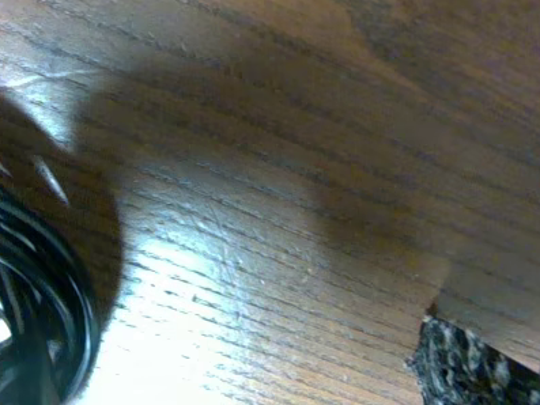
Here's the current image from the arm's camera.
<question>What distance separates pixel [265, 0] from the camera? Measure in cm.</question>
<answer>7.2</answer>
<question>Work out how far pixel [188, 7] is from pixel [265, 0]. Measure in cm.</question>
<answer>1.3</answer>
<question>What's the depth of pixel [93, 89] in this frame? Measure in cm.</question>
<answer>7.5</answer>
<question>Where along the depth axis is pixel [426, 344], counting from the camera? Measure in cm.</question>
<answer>9.8</answer>
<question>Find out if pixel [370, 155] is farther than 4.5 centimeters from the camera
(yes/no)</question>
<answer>Yes.</answer>
